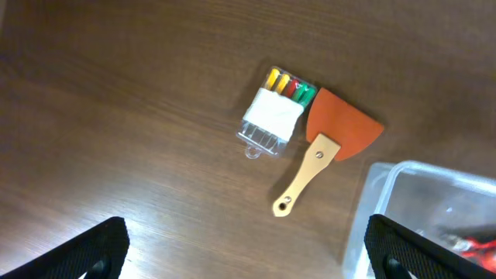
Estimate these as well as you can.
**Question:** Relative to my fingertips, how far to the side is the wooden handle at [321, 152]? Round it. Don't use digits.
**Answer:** right by ten centimetres

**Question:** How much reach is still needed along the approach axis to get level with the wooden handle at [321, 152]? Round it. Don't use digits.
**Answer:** twenty-three centimetres

